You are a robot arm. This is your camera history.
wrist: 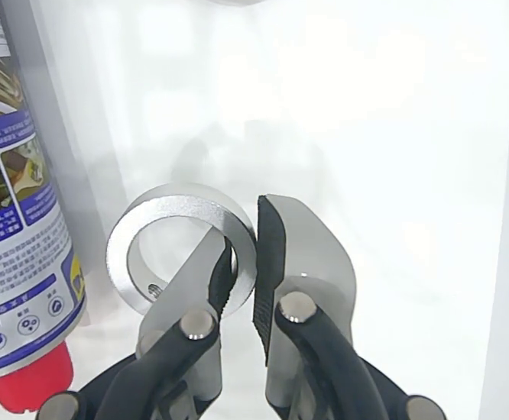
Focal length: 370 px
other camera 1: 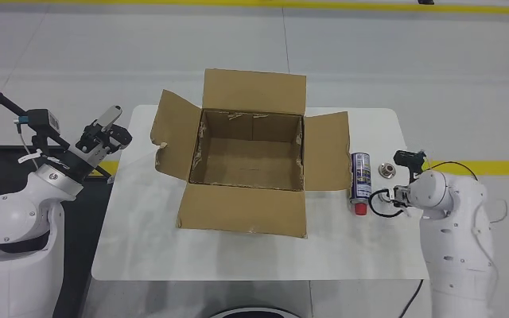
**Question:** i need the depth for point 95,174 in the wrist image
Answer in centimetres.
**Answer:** 16.1 cm

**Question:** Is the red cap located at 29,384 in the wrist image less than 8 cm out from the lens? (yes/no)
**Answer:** no

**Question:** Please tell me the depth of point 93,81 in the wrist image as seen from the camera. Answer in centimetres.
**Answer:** 14.5 cm

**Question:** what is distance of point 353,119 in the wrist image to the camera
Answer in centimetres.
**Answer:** 15.3 cm

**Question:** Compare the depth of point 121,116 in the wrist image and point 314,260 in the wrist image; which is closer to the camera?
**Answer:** point 314,260 in the wrist image

